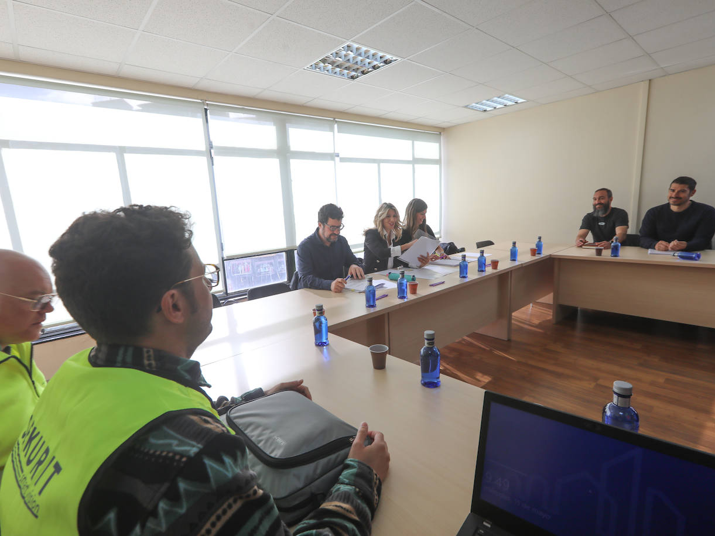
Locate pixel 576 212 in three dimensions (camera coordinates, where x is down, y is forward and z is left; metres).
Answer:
(-0.83, 5.44, -3.29)

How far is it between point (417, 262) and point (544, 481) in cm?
258

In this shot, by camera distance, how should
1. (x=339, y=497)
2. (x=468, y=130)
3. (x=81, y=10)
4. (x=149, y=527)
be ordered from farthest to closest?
(x=468, y=130), (x=81, y=10), (x=339, y=497), (x=149, y=527)

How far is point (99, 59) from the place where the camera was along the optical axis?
2881 mm

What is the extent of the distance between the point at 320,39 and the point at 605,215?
375 centimetres

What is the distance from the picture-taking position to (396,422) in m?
1.05

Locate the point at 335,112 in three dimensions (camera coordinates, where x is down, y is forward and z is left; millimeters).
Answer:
(-2284, 5128, 336)

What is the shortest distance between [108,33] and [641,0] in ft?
12.6

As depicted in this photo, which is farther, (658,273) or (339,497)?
(658,273)

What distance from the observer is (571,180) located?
5439mm

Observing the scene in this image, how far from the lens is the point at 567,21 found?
112 inches

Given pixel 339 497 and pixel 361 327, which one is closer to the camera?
pixel 339 497

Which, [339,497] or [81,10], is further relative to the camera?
[81,10]

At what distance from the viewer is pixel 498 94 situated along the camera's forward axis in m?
4.67

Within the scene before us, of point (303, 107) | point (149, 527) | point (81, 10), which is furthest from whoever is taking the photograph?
point (303, 107)

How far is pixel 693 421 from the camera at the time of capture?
2.23 m

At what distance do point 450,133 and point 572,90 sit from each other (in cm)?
224

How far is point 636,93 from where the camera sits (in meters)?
4.69

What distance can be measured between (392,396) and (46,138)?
153 inches

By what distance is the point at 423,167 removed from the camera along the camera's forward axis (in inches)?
263

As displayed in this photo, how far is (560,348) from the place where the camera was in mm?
3340

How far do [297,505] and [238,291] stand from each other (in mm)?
3982

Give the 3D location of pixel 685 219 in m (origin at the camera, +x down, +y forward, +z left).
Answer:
(-0.48, 3.64, -3.26)
